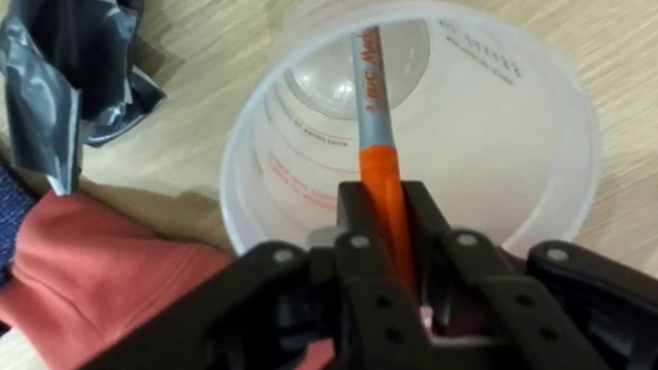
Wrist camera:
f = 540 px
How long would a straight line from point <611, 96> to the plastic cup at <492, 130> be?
10.4 cm
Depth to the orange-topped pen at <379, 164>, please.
16.4 cm
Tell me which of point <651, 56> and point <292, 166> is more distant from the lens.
point <651, 56>
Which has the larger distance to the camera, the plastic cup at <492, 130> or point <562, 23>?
point <562, 23>
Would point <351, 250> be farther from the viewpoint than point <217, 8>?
no
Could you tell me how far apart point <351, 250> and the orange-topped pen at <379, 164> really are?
4.5 cm
